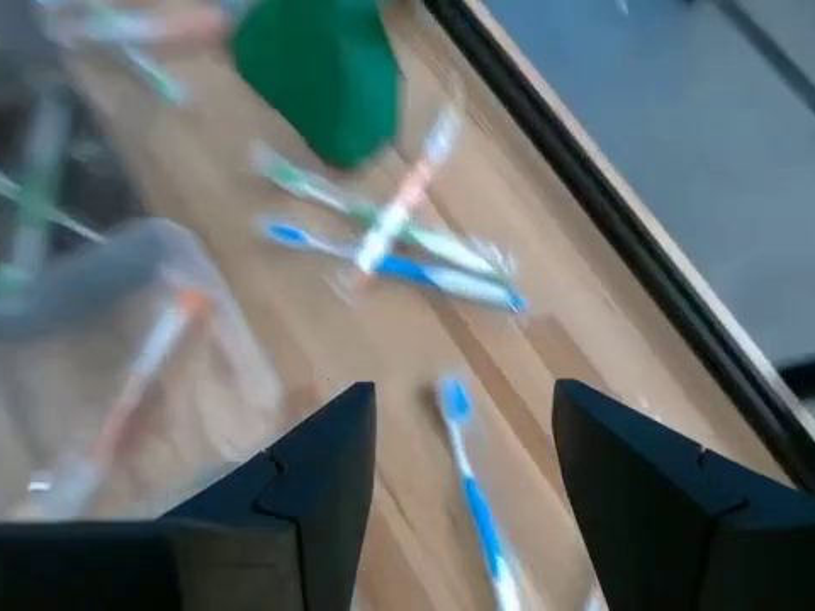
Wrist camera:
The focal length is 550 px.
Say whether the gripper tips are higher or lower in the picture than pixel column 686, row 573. higher
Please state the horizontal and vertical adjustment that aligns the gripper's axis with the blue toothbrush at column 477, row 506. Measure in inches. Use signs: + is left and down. -0.9, 7.1
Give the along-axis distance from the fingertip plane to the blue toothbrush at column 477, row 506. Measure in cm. 17.8
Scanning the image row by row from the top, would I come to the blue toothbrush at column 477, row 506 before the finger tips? no
